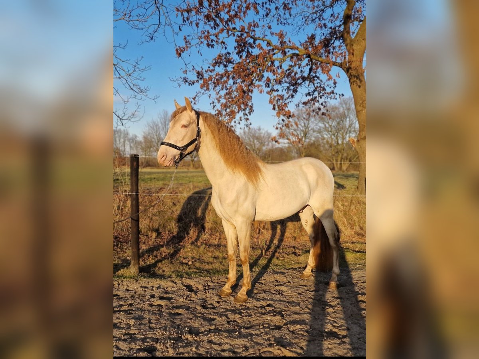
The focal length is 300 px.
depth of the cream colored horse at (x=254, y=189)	11.3 feet.
